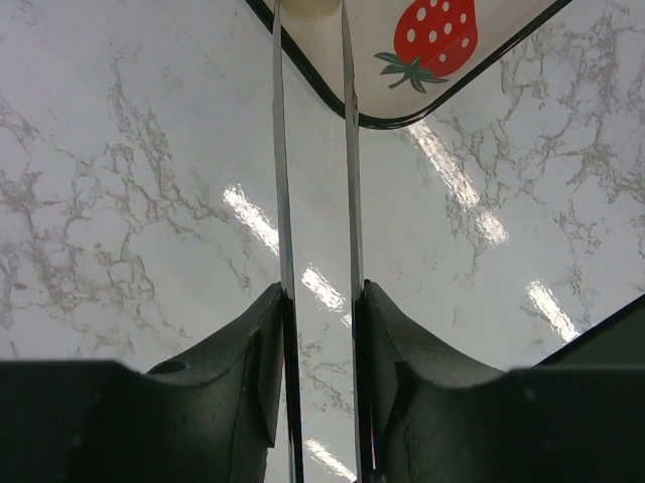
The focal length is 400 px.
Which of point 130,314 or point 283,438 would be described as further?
point 283,438

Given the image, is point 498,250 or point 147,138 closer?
point 147,138

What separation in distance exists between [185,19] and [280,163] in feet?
0.31

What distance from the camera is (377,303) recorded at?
0.12 m

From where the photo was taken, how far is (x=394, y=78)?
0.759 ft

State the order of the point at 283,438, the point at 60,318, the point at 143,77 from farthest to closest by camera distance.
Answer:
the point at 283,438
the point at 60,318
the point at 143,77

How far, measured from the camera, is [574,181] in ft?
0.85

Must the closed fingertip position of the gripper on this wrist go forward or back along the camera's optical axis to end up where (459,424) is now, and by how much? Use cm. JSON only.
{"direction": "back", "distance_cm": 10.2}

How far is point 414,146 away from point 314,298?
0.402 feet

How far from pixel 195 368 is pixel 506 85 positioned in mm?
245

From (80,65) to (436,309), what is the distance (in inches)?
10.85

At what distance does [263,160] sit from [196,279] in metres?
0.10

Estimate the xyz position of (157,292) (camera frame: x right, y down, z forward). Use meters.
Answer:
(-0.118, 0.034, 0.273)

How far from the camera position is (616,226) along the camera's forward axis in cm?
27.2

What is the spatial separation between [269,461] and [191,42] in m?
0.22

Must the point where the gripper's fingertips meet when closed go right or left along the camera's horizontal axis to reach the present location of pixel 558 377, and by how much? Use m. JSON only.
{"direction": "right", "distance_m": 0.022}

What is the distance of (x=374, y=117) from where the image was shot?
0.739 ft

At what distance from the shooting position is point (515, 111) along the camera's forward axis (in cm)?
24.4

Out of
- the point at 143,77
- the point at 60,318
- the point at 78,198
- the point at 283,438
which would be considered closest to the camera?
the point at 143,77

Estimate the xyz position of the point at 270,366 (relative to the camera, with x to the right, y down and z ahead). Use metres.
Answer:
(-0.015, 0.031, 0.100)

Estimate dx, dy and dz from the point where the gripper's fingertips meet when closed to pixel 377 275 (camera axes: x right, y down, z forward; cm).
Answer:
(3.6, 0.4, 12.7)

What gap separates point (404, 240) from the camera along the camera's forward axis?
0.27 meters

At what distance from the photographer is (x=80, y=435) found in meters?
0.03

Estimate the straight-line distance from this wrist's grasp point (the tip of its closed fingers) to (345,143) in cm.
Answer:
12.7

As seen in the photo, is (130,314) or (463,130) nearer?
(463,130)

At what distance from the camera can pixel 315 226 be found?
26.3 centimetres

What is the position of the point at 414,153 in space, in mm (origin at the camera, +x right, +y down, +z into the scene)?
(55, -57, 250)
